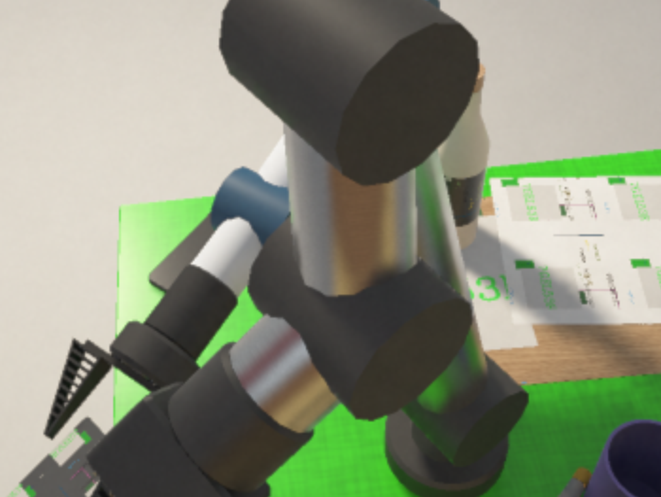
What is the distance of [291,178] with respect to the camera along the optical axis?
1.530 ft

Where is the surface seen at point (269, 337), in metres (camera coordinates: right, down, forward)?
(-0.034, 0.048, 0.508)

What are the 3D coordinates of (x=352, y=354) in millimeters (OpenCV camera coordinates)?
(10, 53, 470)

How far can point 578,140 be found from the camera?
2467 millimetres

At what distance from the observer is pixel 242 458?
51.2 cm

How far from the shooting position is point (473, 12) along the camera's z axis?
2.836 metres

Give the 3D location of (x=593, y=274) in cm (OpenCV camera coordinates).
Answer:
(28.1, 2.7, 101.9)

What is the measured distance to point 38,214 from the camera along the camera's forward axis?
2323mm

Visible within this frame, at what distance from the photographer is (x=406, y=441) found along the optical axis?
856 mm

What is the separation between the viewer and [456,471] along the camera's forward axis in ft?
2.744

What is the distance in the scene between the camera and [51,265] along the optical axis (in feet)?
7.269

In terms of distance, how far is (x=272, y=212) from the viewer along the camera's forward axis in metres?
0.735
